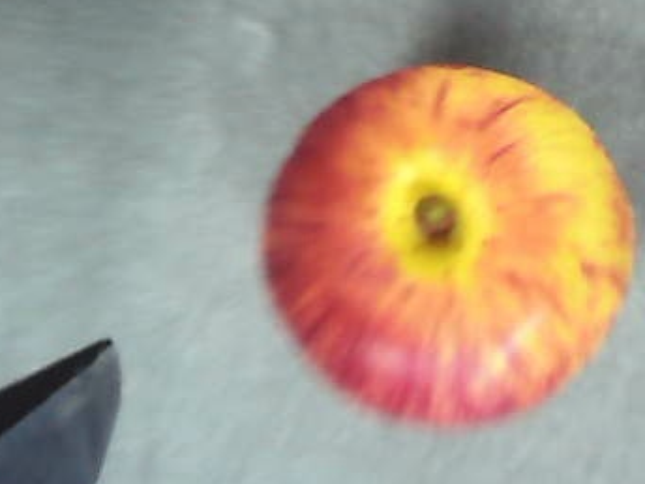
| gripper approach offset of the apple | 1.1in |
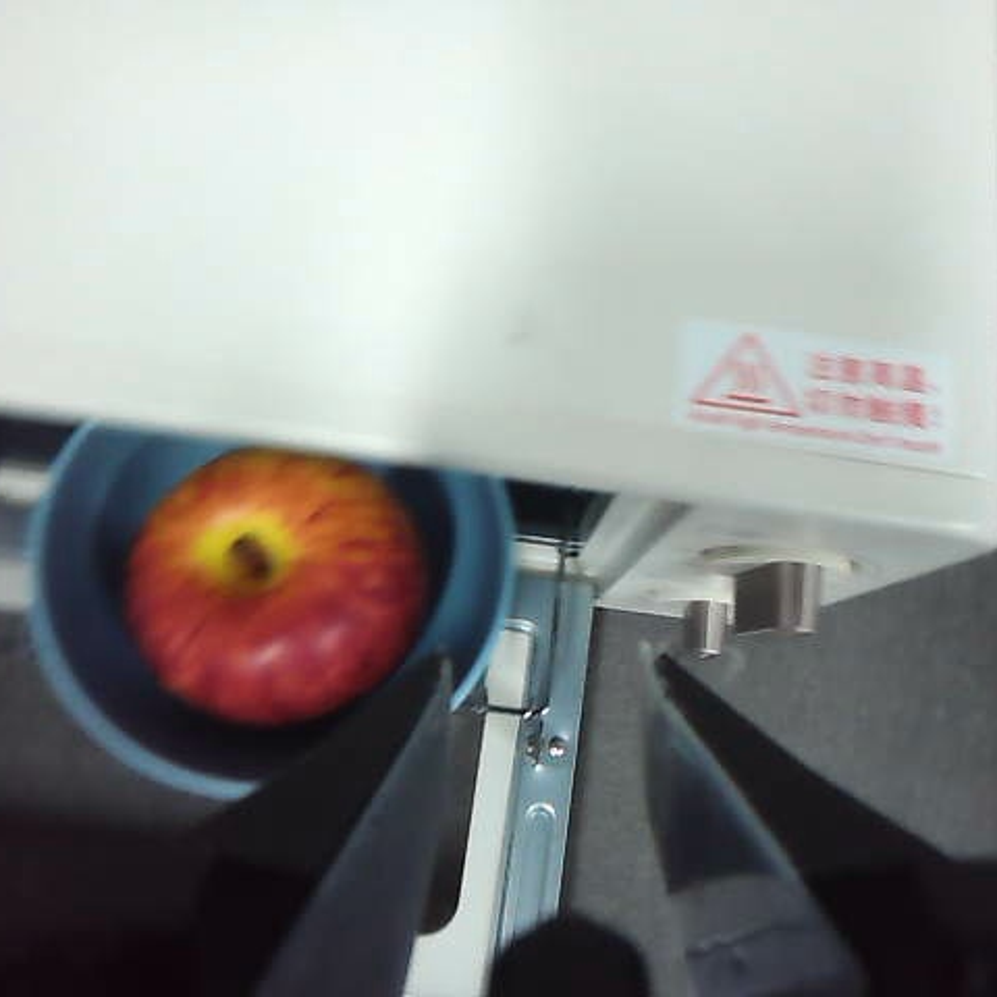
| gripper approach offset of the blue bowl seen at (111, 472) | 4.3in |
